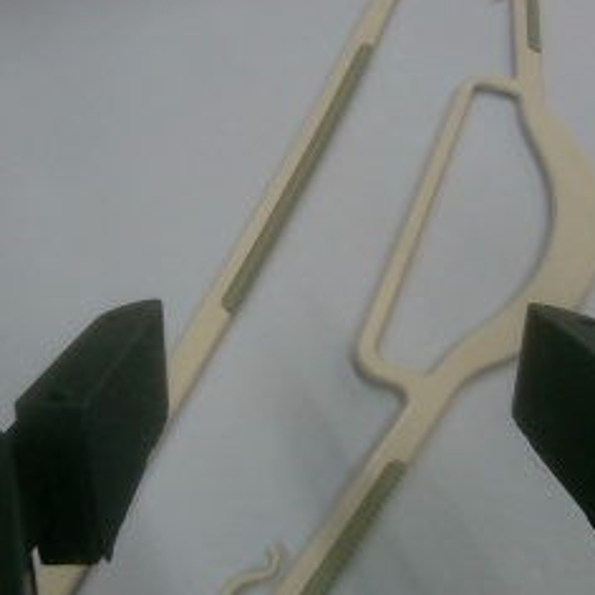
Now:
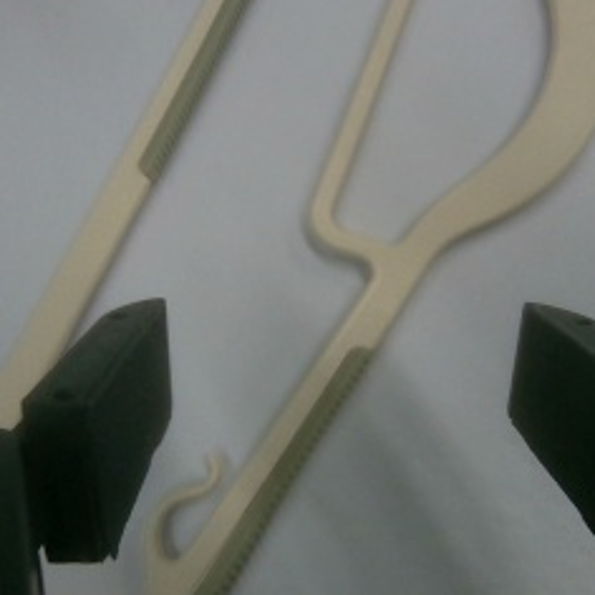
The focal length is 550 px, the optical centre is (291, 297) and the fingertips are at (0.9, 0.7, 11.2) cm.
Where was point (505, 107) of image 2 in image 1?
[516, 265]
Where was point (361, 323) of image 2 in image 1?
[398, 441]
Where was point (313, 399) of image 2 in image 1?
[357, 503]
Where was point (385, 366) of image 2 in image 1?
[418, 477]
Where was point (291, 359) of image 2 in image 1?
[339, 467]
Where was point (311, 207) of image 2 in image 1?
[358, 342]
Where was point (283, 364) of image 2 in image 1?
[333, 471]
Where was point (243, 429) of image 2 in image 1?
[298, 526]
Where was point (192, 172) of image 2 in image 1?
[263, 309]
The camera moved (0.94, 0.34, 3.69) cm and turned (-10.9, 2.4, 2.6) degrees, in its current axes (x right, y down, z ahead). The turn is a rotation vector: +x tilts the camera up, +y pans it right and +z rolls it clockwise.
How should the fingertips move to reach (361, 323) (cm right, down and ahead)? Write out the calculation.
In image 1: (398, 441)
Lens distortion: small
Corrected for the turn = (398, 441) rotated by (10.9, -2.4, -2.6) degrees = (375, 328)
Parallax in x = 375 - 361 = 14 px
Pixels from centre = 375 - 291 = 84 px
Depth = (focal length × move right - pixels from centre × move ahead) / parallax = (550 × 0.94 - 84 × 3.69) / 14 = (517 - 309.96) / 14 = 207.04 / 14 = 14.8 cm
Right of the camera = (x - centre x) × depth / focal length = (361 - 291) × 14.8 / 550 = 1.9 cm
Down from the camera = (y - centre y) × depth / focal length = (323 - 297) × 14.8 / 550 = 0.7 cm
Offset = (right, down, depth) - fingertips = (1.9, 0.7, 14.8) - (0.9, 0.7, 11.2) = (1.0, 0.0, 3.6) cm
Between the fingers? no
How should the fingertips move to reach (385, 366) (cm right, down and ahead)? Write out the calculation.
In image 1: (418, 477)
Lens distortion: small
Corrected for the turn = (418, 477) rotated by (10.9, -2.4, -2.6) degrees = (395, 361)
Parallax in x = 395 - 385 = 10 px
Pixels from centre = 395 - 291 = 104 px
Depth = (focal length × move right - pixels from centre × move ahead) / parallax = (550 × 0.94 - 104 × 3.69) / 10 = (517 - 383.76) / 10 = 133.24 / 10 = 13.3 cm
Right of the camera = (x - centre x) × depth / focal length = (385 - 291) × 13.3 / 550 = 2.3 cm
Down from the camera = (y - centre y) × depth / focal length = (366 - 297) × 13.3 / 550 = 1.7 cm
Offset = (right, down, depth) - fingertips = (2.3, 1.7, 13.3) - (0.9, 0.7, 11.2) = (1.4, 1.0, 2.1) cm
Between the fingers? no
